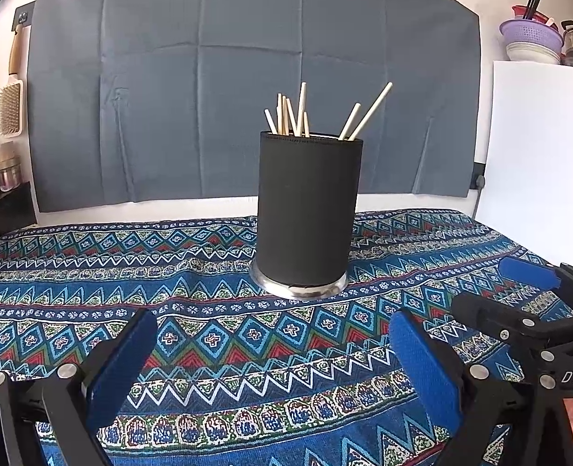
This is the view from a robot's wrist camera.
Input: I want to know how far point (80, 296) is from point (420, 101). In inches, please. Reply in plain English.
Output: From point (80, 296) to point (420, 101) it is 30.9 inches.
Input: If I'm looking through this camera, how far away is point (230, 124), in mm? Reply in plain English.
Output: The camera is separated from point (230, 124) by 523 millimetres.
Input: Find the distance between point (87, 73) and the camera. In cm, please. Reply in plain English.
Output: Point (87, 73) lies at roughly 39.2 centimetres from the camera.
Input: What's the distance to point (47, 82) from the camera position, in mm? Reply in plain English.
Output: The distance from the camera to point (47, 82) is 364 millimetres.
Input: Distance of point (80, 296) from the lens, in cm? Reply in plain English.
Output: In this image, the depth of point (80, 296) is roughly 25.0 centimetres.
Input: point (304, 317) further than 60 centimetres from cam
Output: nope
